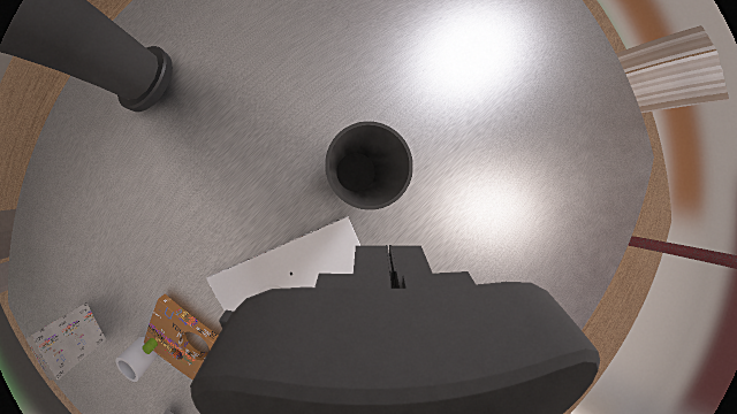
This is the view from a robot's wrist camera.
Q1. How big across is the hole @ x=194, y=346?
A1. Approx. 4.5 centimetres

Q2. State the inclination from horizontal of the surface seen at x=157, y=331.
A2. Approx. 0°

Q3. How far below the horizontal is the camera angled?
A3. Approx. 79°

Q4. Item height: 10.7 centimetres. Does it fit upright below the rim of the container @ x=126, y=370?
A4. No

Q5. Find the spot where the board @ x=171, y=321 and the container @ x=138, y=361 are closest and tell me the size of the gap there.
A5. Approx. 0.7 centimetres

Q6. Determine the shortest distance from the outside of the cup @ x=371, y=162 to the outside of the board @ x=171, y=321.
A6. Approx. 24.2 centimetres

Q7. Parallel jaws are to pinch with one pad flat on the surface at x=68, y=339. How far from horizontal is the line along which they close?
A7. Approx. 0°

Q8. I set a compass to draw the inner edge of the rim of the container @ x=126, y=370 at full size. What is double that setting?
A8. Approx. 3.2 centimetres

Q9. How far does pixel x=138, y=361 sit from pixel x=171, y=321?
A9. Approx. 9.4 centimetres

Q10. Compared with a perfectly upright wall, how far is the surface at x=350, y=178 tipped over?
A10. Approx. 90°

